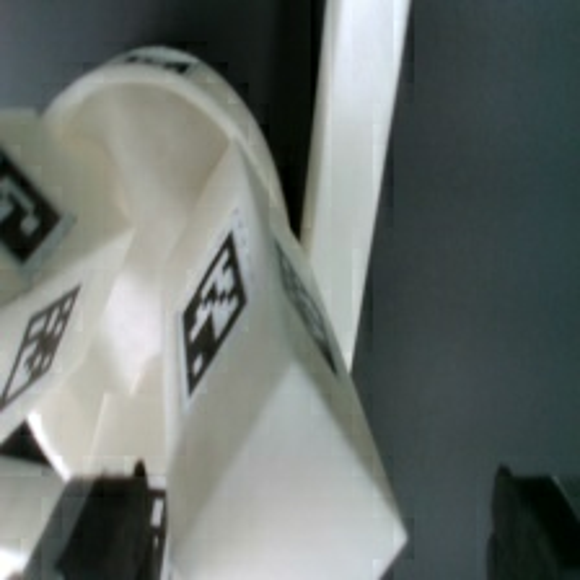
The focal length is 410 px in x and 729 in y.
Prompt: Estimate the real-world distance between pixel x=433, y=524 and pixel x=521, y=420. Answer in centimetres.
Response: It's about 5.2cm.

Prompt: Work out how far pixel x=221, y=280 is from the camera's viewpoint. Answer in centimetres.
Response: About 10.6cm.

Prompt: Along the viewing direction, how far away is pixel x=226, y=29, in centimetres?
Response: Roughly 15.1cm.

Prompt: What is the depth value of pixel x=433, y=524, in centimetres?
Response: About 21.0cm.

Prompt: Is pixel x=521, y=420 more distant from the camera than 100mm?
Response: yes

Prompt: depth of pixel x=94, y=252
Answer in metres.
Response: Roughly 0.115m from the viewpoint.

